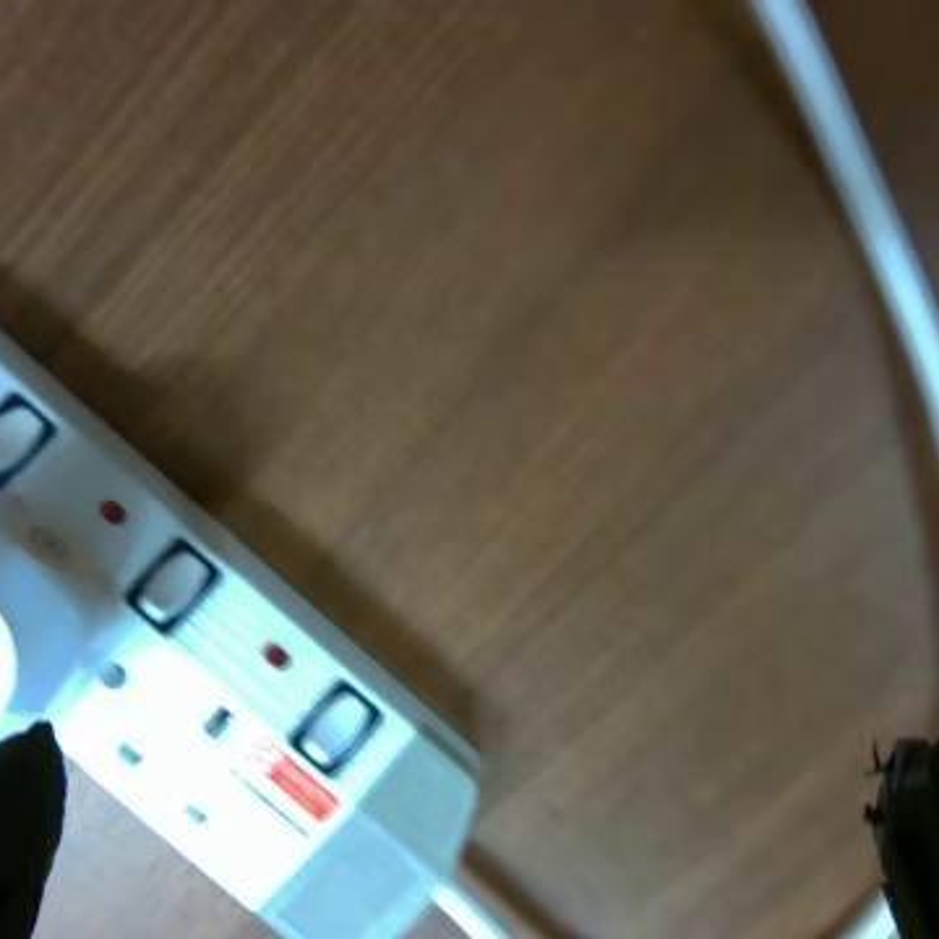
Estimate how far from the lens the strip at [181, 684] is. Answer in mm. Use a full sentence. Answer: Along the camera's viewing axis, the strip at [181, 684] is 209 millimeters out.
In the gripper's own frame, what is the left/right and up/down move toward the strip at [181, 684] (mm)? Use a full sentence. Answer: Aligning the claw with the strip at [181, 684] in the gripper's frame takes 73 millimeters to the left and 65 millimeters down.
